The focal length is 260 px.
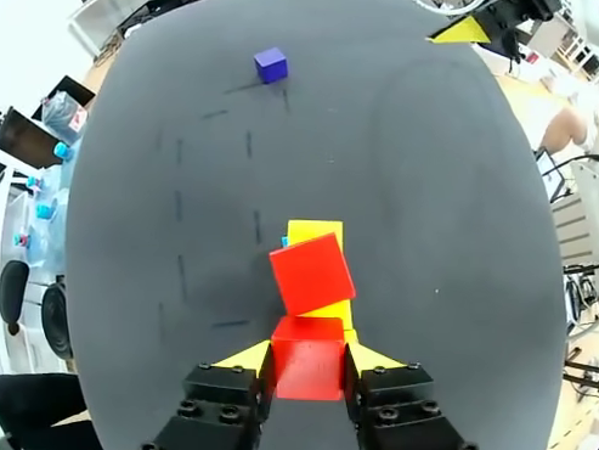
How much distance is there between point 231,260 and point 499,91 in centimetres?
45.7

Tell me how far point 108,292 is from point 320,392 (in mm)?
271

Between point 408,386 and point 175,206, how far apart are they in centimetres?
26.1

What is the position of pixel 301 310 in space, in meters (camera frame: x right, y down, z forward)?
(0.001, 0.037, 0.105)

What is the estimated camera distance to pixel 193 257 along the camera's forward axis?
23.5 centimetres

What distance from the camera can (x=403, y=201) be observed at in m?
0.235

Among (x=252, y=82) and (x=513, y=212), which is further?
(x=252, y=82)

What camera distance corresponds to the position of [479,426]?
0.549ft

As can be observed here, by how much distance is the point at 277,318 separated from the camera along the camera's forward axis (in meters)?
0.217

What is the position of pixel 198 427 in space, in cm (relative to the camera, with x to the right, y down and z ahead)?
(-2.8, 5.2, 4.8)

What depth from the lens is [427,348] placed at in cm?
20.0

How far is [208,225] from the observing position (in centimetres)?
24.2

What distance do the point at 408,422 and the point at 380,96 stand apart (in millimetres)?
310

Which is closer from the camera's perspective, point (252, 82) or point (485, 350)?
point (485, 350)

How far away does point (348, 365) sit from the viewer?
9.0 cm

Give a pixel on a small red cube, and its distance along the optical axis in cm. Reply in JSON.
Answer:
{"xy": [308, 349], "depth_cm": 9.6}

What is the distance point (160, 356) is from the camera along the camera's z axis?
212mm
